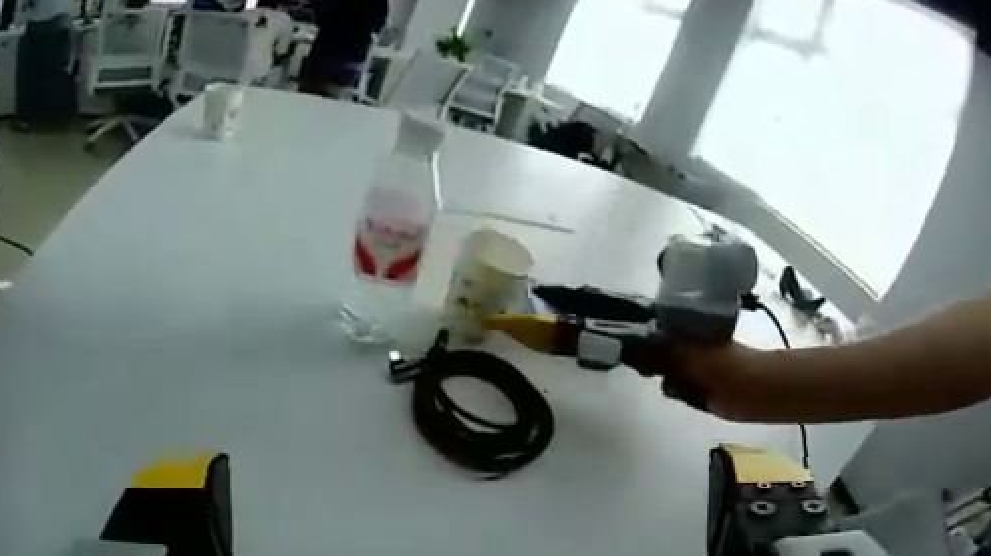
What's the minimum gripper opening that fits around the white bottle?
4.8 centimeters.

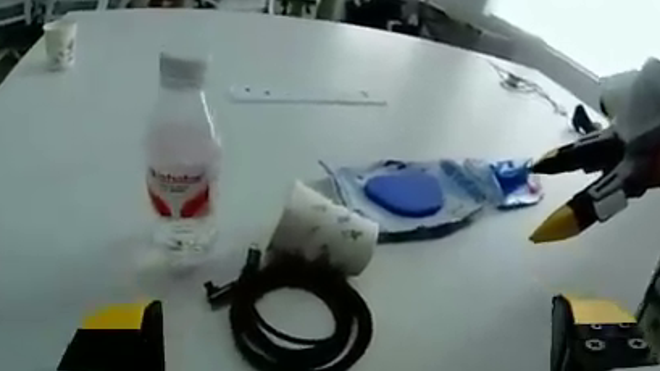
What's the minimum gripper opening that fits around the paper cup at pixel (317, 228)?
4.7 centimeters.

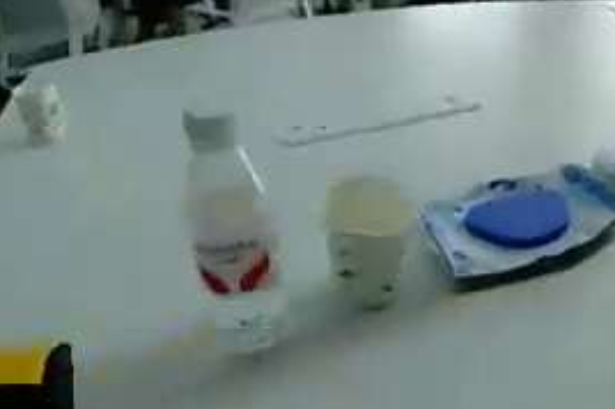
What's the minimum gripper opening that fits around the cup at pixel (368, 212)?
5.3 centimeters.

